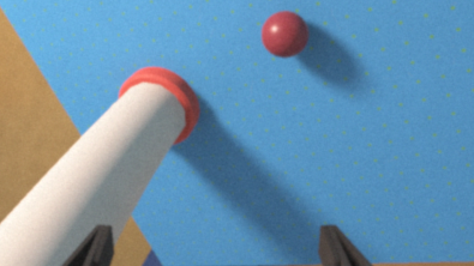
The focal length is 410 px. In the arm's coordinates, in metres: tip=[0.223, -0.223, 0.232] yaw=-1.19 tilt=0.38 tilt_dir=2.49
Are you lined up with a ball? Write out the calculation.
Ball: at (285, 34)
Where the gripper would land: (311, 7)
Error right in the image ≈ -0.015 m
Error up in the image ≈ -0.012 m
Image right, in the arm's axes = (cos(yaw), sin(yaw)) = (cos(-1.19), sin(-1.19)) = (0.372, -0.928)
Image up, in the arm's axes = (-sin(yaw), cos(yaw)) = (0.928, 0.372)
Move = error right · image right + error up · image up = -0.015 · (0.372, -0.928) + (-0.012) · (0.928, 0.372) = (-0.017, 0.009) m
Target = tip + move = (0.223, -0.223) + (-0.017, 0.009) = (0.206, -0.214) m
Length of the move = √((-0.017)² + 0.009²) = 0.019 m
Lined up (within 0.02 m)? 0.019 < 0.02, so yes
